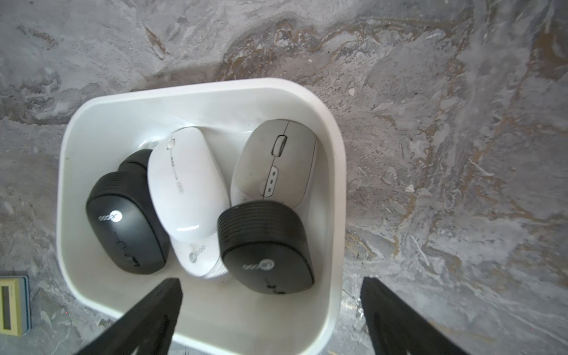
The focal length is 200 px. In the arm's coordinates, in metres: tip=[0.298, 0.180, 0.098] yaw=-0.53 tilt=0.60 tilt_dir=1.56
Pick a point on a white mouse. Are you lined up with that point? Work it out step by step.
White mouse: at (187, 190)
Going straight down, the gripper lands at: (289, 264)
Error right in the image ≈ -0.083 m
Error up in the image ≈ 0.042 m
Image right, in the arm's axes = (cos(yaw), sin(yaw)) = (cos(-0.53), sin(-0.53)) = (0.863, -0.506)
Image up, in the arm's axes = (-sin(yaw), cos(yaw)) = (0.506, 0.863)
Move = error right * image right + error up * image up = -0.083 * (0.863, -0.506) + 0.042 * (0.506, 0.863) = (-0.050, 0.078) m
Target = tip + move = (0.298, 0.180) + (-0.050, 0.078) = (0.248, 0.258) m
Length of the move = sqrt((-0.050)^2 + 0.078^2) = 0.093 m
Lined up (within 0.02 m)? 0.093 >= 0.02, so no
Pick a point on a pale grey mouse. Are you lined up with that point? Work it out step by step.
Pale grey mouse: at (277, 160)
Going straight down, the gripper lands at: (289, 264)
Error right in the image ≈ -0.015 m
Error up in the image ≈ 0.064 m
Image right, in the arm's axes = (cos(yaw), sin(yaw)) = (cos(-0.53), sin(-0.53)) = (0.863, -0.506)
Image up, in the arm's axes = (-sin(yaw), cos(yaw)) = (0.506, 0.863)
Move = error right * image right + error up * image up = -0.015 * (0.863, -0.506) + 0.064 * (0.506, 0.863) = (0.019, 0.063) m
Target = tip + move = (0.298, 0.180) + (0.019, 0.063) = (0.317, 0.243) m
Length of the move = sqrt(0.019^2 + 0.063^2) = 0.066 m
Lined up (within 0.02 m)? 0.066 >= 0.02, so no
